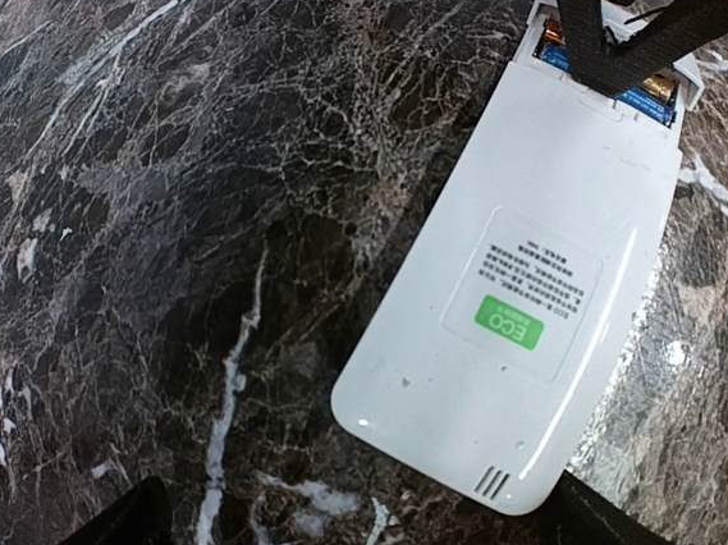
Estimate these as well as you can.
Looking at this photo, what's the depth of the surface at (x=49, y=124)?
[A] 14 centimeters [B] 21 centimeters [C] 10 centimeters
A
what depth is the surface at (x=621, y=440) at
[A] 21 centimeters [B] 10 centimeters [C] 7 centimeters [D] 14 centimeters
B
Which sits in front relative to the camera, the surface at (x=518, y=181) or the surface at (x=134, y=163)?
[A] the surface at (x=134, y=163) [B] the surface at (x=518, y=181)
B
